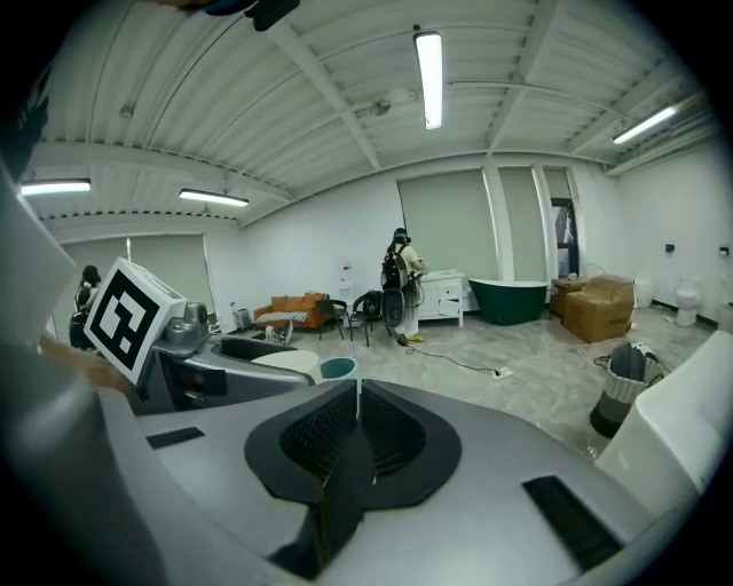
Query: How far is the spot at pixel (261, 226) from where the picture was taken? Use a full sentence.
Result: The spot at pixel (261, 226) has a depth from the camera of 3.63 m.
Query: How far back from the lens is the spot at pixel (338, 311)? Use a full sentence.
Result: The z-distance from the camera to the spot at pixel (338, 311) is 2.80 m.
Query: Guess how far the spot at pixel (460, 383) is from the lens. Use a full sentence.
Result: From the viewpoint of this photo, the spot at pixel (460, 383) is 1.23 m away.
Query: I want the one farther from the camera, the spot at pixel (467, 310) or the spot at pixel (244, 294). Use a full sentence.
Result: Depth comparison of the spot at pixel (467, 310) and the spot at pixel (244, 294): the farther is the spot at pixel (244, 294).
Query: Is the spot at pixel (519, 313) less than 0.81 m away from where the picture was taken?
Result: No.
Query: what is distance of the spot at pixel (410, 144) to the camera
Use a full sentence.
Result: From the lens, the spot at pixel (410, 144) is about 2.15 m away.
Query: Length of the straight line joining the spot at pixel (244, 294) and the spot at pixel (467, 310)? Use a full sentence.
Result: The spot at pixel (244, 294) and the spot at pixel (467, 310) sit about 4.92 m from each other.
